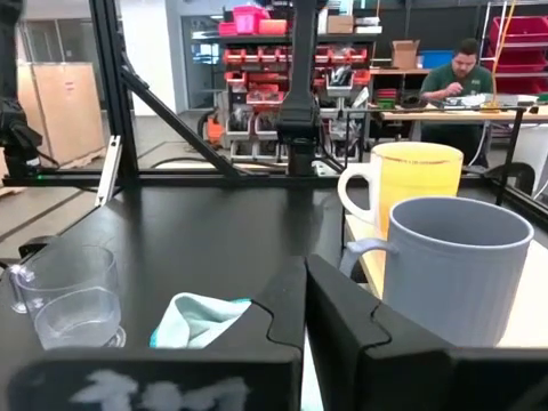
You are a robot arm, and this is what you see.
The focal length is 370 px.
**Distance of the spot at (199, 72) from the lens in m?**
4.59

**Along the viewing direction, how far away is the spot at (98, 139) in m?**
3.84

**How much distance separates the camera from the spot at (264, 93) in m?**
2.20

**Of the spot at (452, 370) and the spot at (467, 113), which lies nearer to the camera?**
spot at (452, 370)

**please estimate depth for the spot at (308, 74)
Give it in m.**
0.68

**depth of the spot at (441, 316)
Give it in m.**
0.23

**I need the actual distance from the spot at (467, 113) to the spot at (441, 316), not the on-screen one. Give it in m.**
2.10

